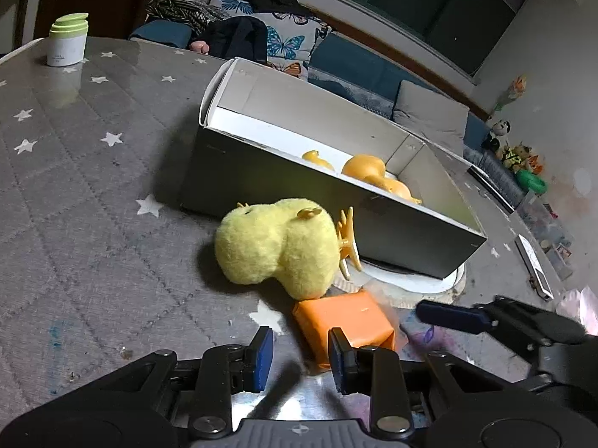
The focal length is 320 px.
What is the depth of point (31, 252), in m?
0.143
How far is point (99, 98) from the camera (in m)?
0.269
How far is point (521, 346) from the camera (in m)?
0.164
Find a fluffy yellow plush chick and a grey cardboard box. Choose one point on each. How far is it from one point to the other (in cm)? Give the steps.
Fluffy yellow plush chick: pixel (286, 240), depth: about 18.5 cm
Grey cardboard box: pixel (260, 118), depth: about 35.0 cm
Offset across the image: about 16.3 cm
Depth offset = 35.0 - 18.5 = 16.5 cm
Total distance = sqrt(offset across the image^2 + depth offset^2) = sqrt(16.3^2 + 16.5^2) = 23.2 cm
